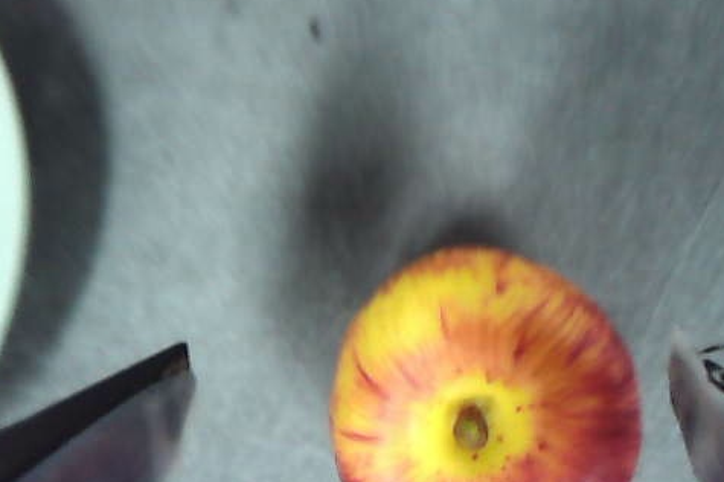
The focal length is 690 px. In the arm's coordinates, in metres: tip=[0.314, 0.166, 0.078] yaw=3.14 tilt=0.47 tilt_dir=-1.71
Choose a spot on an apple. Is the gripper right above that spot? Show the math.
Apple: pixel (485, 400)
Spot straight below the gripper: (436, 361)
Error right in the image: about 0.010 m
Error up in the image: about -0.008 m
Image right, in the arm's axes = (cos(yaw), sin(yaw)) = (cos(3.14), sin(3.14)) = (-1.000, 0.002)
Image up, in the arm's axes = (-sin(yaw), cos(yaw)) = (-0.002, -1.000)
Move = error right * image right + error up * image up = 0.010 * (-1.000, 0.002) + (-0.008) * (-0.002, -1.000) = (-0.010, 0.008) m
New position = tip + move = (0.314, 0.166) + (-0.010, 0.008) = (0.304, 0.174) m
Length of the move = sqrt((-0.010)^2 + 0.008^2) = 0.013 m
Lined up (within 0.02 m)? 0.013 < 0.02, so yes
